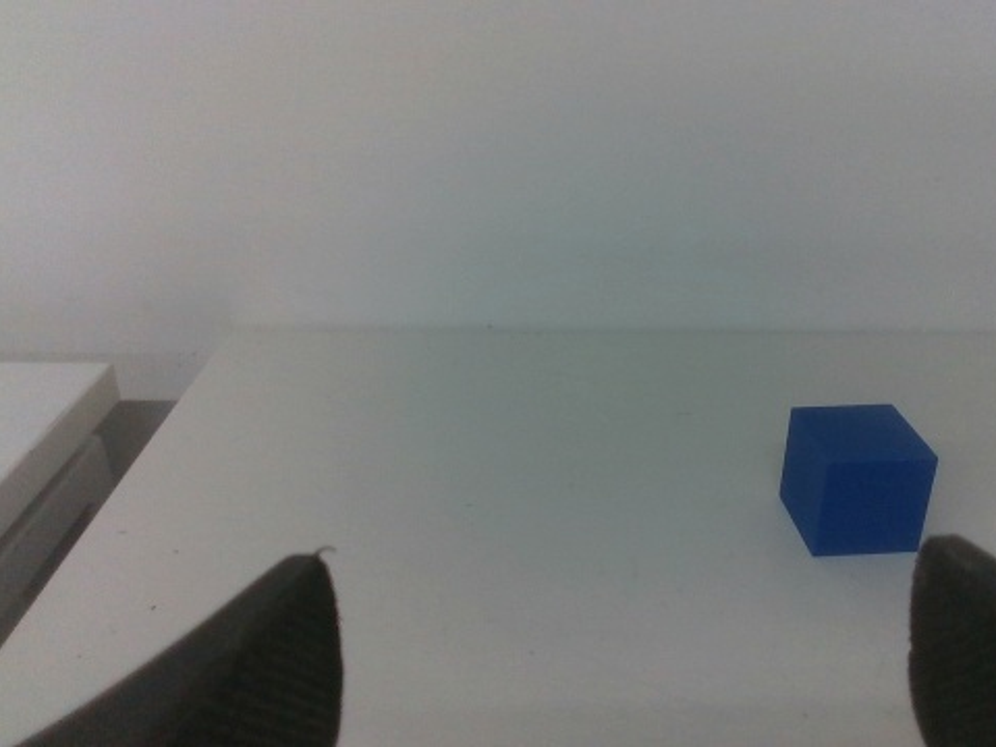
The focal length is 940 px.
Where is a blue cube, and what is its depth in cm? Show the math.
Position in the image: (858, 478)
Opposite edges: (781, 481), (932, 481)
Size in the image = 932 − 781 = 151 px
Physical size ≈ 7.0 cm
Depth = focal length × physical size / size in the image = 940 × 7.0 / 151 = 43.6 cm
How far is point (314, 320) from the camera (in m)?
0.637
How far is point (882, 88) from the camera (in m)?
0.582
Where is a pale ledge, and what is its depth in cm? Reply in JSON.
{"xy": [15, 449], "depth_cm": 49.8}
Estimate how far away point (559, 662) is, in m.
0.368
